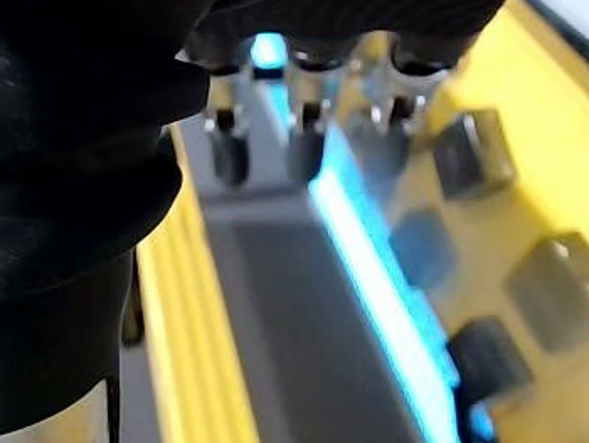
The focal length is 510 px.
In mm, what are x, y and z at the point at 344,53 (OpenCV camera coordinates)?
(11, -38, 120)

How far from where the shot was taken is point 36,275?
61 mm

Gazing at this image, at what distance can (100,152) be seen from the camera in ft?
0.196

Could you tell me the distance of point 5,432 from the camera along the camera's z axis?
7.6cm

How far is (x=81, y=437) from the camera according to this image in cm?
8.6

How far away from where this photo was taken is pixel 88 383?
0.082 meters

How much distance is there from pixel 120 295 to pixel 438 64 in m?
0.090

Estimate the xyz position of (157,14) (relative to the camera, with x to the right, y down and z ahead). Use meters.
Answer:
(-0.016, -0.024, 0.059)

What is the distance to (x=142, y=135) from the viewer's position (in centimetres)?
6.3

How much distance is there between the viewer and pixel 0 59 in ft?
0.160

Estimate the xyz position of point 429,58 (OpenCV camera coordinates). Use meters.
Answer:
(0.030, -0.036, 0.118)

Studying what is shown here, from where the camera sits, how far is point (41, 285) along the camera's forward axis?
0.209 feet

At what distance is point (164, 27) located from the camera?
61 millimetres

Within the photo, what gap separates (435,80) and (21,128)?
4.35 inches
